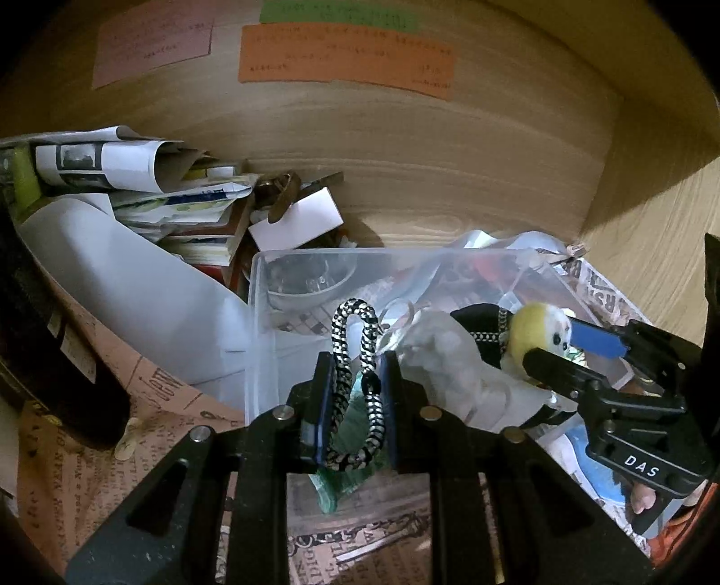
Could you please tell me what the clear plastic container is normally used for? It is normally used for storing and organising items.
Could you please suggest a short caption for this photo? Robot gripper above a cluttered surface
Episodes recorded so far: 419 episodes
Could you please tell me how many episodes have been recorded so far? 419 episodes
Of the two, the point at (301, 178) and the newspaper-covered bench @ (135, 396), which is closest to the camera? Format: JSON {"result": "newspaper-covered bench @ (135, 396)"}
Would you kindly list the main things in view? In view are black grippers, a patterned black and white cord, a clear plastic bin, a small yellow and white toy-like item, stacked papers, a dark bottle-like object and coloured paper notes on a wooden panel.
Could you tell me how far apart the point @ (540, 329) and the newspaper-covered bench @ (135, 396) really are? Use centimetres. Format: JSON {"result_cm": 28.3}
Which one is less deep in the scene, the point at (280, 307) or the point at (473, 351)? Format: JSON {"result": "point at (473, 351)"}
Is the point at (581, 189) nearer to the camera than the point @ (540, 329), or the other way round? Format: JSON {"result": "point @ (540, 329)"}
